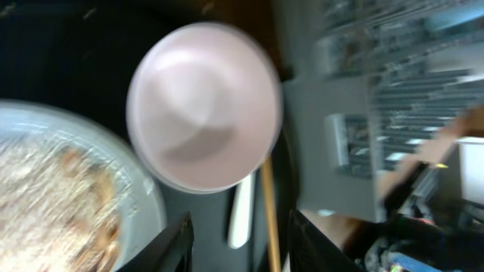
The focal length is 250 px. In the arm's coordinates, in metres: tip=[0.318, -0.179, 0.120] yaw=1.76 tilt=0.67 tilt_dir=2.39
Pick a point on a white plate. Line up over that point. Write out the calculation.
White plate: at (204, 105)
Spot straight below the gripper: (173, 177)
Offset right in the image ≈ 0.044 m
Offset up in the image ≈ 0.052 m
Image right, in the arm's axes = (cos(yaw), sin(yaw)) = (cos(1.76), sin(1.76)) = (-0.188, 0.982)
Image up, in the arm's axes = (-sin(yaw), cos(yaw)) = (-0.982, -0.188)
Move = offset right * image right + offset up * image up = 0.044 * (-0.188, 0.982) + 0.052 * (-0.982, -0.188) = (-0.059, 0.033) m
Target = tip + move = (0.318, -0.179) + (-0.059, 0.033) = (0.259, -0.146) m
Distance to move = sqrt((-0.059)^2 + 0.033^2) = 0.068 m
Lined up before moving (within 0.02 m)? 0.068 >= 0.02, so no
